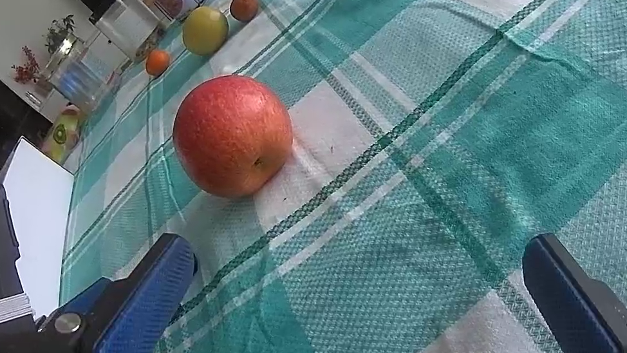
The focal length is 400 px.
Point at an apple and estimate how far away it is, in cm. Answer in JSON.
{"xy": [233, 129], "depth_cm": 19.0}
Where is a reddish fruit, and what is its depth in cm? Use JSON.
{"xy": [244, 4], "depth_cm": 38.6}
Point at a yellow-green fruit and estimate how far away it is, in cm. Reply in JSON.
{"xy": [205, 33], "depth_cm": 37.6}
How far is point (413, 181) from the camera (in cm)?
17.4
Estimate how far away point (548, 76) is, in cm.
16.5
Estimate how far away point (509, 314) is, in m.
0.12
